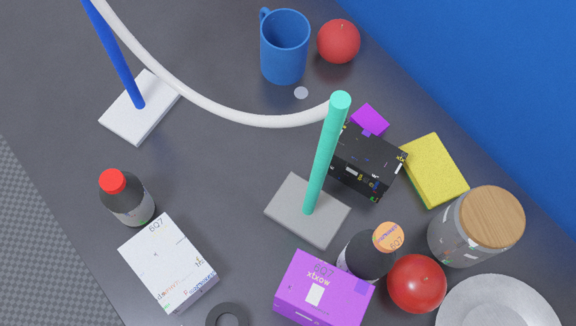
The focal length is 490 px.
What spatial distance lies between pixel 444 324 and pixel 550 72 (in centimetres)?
51.0

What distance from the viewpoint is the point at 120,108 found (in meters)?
0.794

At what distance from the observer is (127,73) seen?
2.293 ft

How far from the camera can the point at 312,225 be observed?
737 mm

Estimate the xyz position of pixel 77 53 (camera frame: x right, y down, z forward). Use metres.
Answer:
(-0.365, -0.190, 0.846)

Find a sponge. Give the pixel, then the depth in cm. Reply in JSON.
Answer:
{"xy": [433, 171], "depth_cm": 76.5}

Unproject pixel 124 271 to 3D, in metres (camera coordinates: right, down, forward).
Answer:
(-0.239, 0.158, 0.714)

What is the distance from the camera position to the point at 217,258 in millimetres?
727

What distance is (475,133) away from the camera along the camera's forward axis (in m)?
1.175

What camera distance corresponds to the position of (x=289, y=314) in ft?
2.133

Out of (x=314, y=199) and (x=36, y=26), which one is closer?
(x=314, y=199)

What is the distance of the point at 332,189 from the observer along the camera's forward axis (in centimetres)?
77.5

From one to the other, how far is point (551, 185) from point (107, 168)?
90.9cm

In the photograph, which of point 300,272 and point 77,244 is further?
point 77,244

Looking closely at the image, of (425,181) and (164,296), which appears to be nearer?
(164,296)

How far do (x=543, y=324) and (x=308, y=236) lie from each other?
1.178 ft

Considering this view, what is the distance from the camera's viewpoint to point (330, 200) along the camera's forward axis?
0.753 m

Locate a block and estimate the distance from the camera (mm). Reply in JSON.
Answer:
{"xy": [369, 120], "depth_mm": 797}

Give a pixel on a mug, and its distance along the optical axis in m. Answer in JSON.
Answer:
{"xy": [283, 35], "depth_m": 0.835}

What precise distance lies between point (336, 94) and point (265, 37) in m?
0.417

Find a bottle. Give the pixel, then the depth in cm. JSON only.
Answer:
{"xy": [127, 198], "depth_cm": 63.8}
